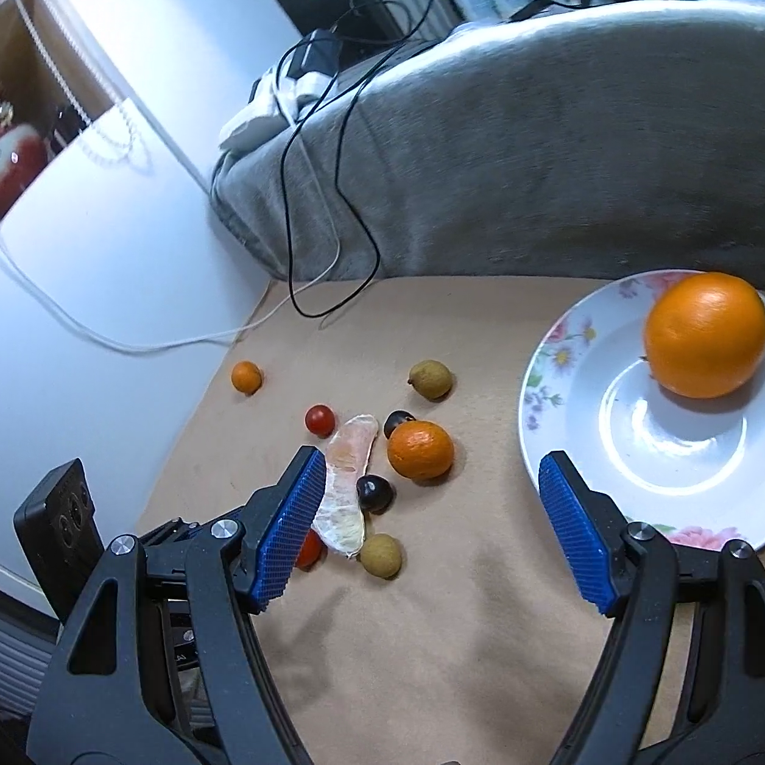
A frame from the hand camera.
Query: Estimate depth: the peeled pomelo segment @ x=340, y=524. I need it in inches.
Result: 8.6 in
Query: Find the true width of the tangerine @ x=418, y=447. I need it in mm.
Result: 40 mm
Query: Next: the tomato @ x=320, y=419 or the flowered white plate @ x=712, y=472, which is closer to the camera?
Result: The flowered white plate
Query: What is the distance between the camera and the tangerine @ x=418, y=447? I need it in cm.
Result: 21.1 cm
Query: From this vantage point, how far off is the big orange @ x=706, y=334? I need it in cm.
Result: 14.0 cm
